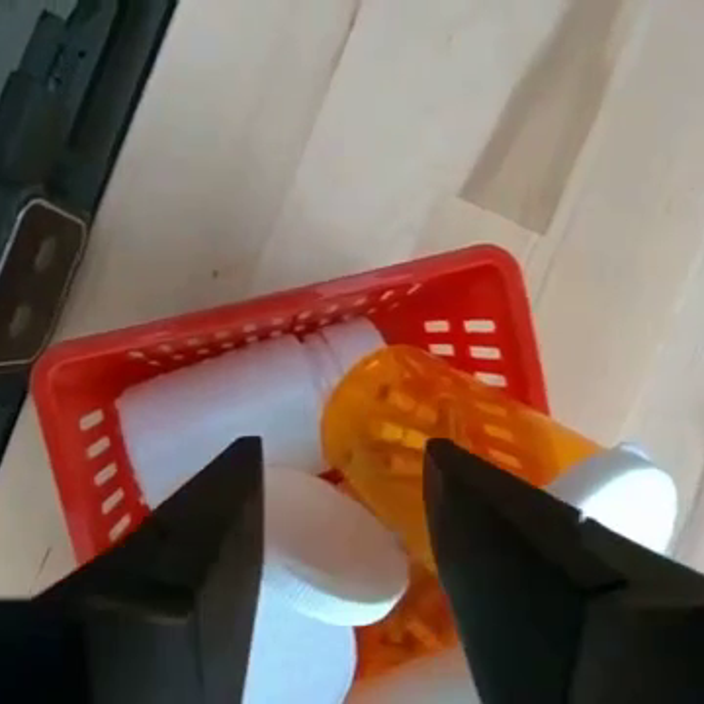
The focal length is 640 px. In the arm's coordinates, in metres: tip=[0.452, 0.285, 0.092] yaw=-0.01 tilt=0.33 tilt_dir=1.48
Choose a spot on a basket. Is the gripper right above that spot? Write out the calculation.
Basket: at (444, 304)
Spot straight below the gripper: (331, 424)
Offset right in the image ≈ 0.030 m
Offset up in the image ≈ 0.029 m
Image right, in the arm's axes = (cos(yaw), sin(yaw)) = (cos(-0.01), sin(-0.01)) = (1.000, -0.010)
Image up, in the arm's axes = (-sin(yaw), cos(yaw)) = (0.010, 1.000)
Move = offset right · image right + offset up · image up = 0.030 · (1.000, -0.010) + 0.029 · (0.010, 1.000) = (0.030, 0.029) m
Target = tip + move = (0.452, 0.285) + (0.030, 0.029) = (0.482, 0.314) m
Length of the move = √(0.030² + 0.029²) = 0.042 m
Lined up (within 0.02 m)? 0.042 ≥ 0.02, so no
